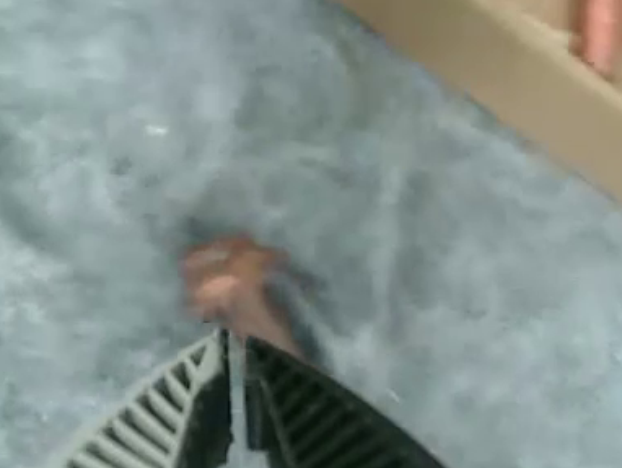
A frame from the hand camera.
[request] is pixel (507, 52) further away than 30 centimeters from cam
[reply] Nope.
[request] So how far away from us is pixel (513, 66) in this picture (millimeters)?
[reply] About 138 millimeters.
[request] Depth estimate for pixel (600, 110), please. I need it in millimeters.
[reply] About 139 millimeters.
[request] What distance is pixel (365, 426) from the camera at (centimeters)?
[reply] About 9.9 centimeters.
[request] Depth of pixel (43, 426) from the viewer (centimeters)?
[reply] About 13.2 centimeters.
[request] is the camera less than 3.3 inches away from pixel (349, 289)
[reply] Nope.
